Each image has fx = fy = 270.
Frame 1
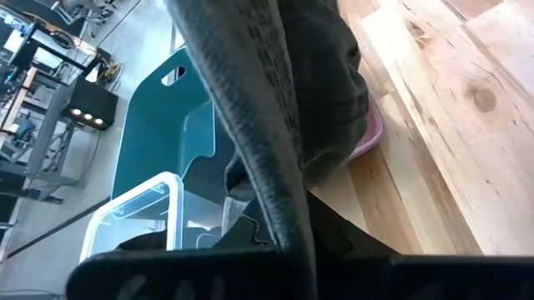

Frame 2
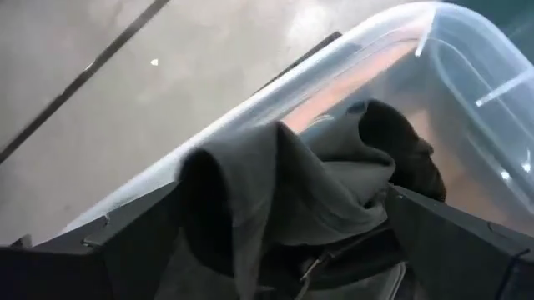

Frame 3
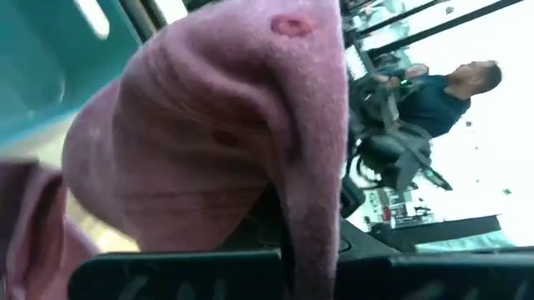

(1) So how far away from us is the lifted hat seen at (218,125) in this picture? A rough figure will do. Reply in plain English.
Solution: Somewhere near 4in.
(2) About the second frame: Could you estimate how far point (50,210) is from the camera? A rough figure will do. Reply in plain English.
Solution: Somewhere near 62in.
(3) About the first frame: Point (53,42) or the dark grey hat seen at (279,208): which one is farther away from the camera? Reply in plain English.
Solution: I'd go with point (53,42).
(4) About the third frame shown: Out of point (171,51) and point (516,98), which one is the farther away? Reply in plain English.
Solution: The more distant is point (516,98).
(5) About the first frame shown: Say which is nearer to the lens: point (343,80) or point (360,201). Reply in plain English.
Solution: Point (343,80) is the nearer one.
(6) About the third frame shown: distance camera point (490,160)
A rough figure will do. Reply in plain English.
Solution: I'd say 115in.
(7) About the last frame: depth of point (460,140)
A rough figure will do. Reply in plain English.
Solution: It's roughly 121in from the lens.
